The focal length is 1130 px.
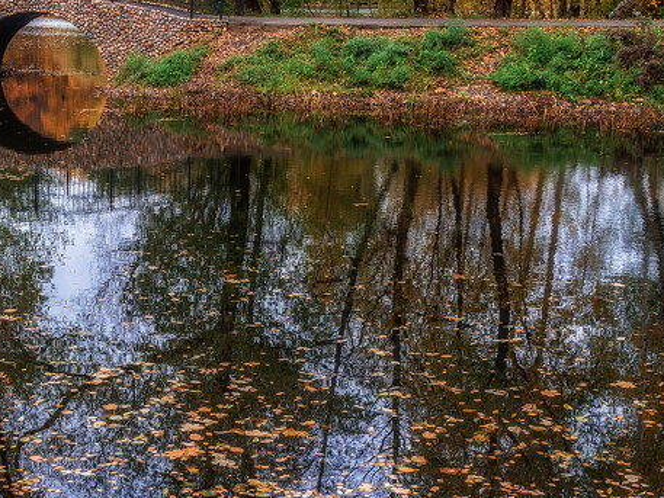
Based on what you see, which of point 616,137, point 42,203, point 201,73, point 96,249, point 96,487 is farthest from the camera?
point 201,73

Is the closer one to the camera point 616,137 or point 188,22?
point 616,137

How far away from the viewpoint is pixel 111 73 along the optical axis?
2553 centimetres

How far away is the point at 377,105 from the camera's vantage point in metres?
23.2

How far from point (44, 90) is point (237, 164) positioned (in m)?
13.4

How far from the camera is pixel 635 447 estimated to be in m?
6.81

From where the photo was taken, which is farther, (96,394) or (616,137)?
(616,137)

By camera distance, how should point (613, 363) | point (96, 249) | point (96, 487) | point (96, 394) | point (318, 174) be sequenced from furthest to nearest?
point (318, 174) > point (96, 249) > point (613, 363) > point (96, 394) > point (96, 487)

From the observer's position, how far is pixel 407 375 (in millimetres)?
7832

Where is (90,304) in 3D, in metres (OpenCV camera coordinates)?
(-1.97, 0.46, 9.14)

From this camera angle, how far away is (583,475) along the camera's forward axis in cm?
637

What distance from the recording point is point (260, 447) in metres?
6.41

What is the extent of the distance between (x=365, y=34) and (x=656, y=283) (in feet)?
49.5

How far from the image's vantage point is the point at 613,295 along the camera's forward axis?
10229 millimetres

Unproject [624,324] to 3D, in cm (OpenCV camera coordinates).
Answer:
(221, 58, 937)

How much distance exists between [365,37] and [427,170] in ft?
28.7

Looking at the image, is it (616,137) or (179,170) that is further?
(616,137)

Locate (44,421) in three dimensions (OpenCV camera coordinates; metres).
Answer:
(-1.69, 1.03, 6.55)

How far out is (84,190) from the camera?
1433cm

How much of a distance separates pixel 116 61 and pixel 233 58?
2.96m

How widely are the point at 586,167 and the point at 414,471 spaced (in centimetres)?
1155

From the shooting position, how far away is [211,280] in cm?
1010

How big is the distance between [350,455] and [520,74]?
17.8 m
